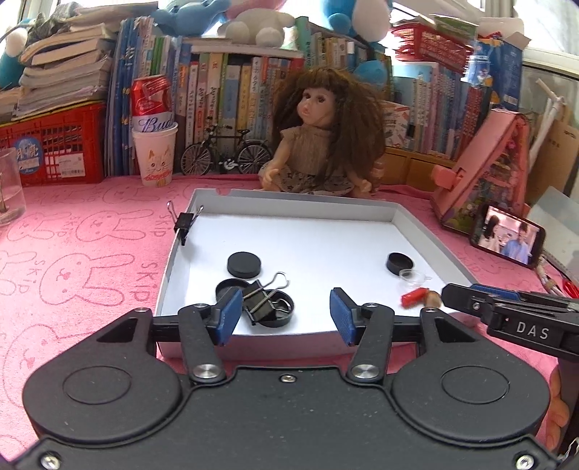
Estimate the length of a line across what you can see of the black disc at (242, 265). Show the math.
Actual size ≈ 3.2 cm
Edges: (227, 265), (261, 265)
Size in pixels = 261 - 227 = 34 px
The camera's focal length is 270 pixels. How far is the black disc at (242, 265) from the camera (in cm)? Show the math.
Depth = focal length * actual size / size in pixels = 270 * 3.2 / 34 = 25.4 cm
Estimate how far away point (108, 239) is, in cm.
26.2
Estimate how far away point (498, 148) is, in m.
0.331
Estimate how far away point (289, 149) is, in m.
0.430
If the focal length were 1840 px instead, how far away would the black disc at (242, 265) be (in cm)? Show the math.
Depth = focal length * actual size / size in pixels = 1840 * 3.2 / 34 = 173.2 cm
